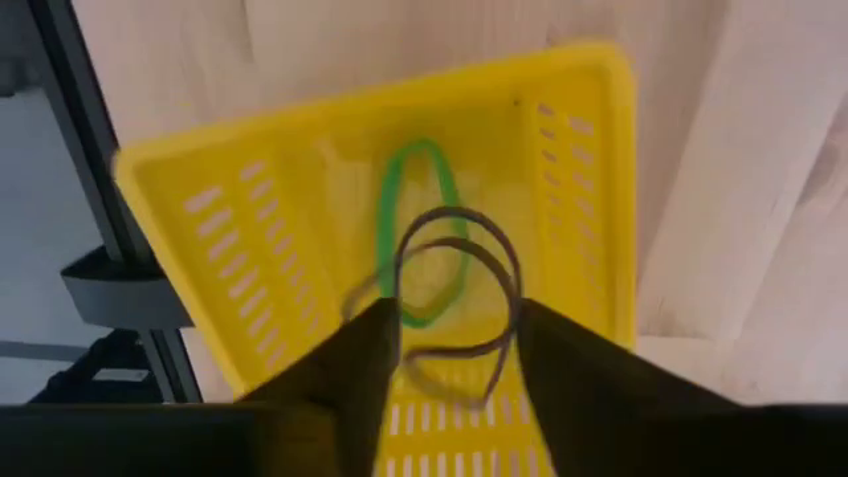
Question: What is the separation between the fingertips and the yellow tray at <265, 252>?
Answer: The yellow tray at <265, 252> is 2.6 inches away.

